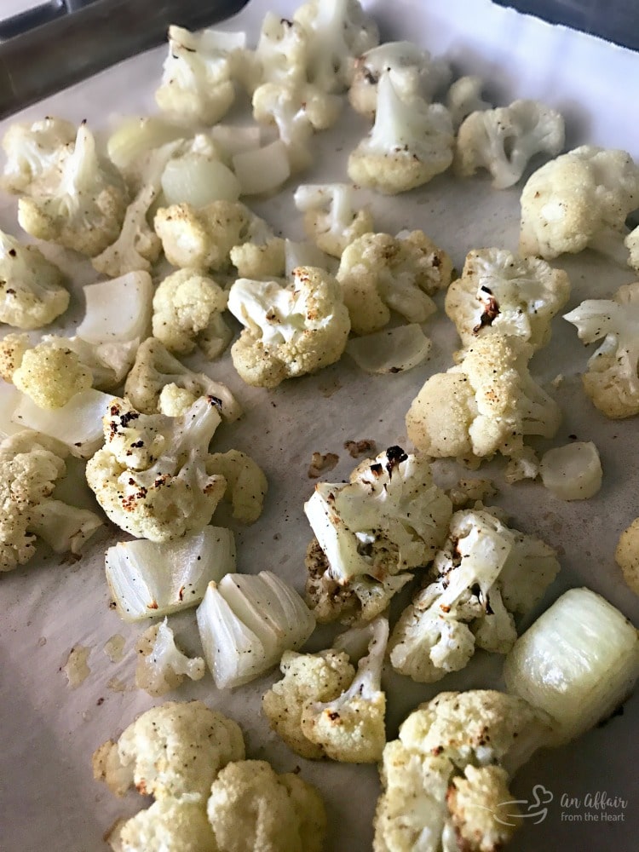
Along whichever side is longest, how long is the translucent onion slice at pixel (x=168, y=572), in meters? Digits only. 0.036
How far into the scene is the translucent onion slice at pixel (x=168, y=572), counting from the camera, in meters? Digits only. 0.300
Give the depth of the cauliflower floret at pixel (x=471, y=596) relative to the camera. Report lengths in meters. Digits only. 0.282
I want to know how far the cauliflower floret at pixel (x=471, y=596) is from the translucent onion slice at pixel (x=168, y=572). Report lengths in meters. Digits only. 0.083
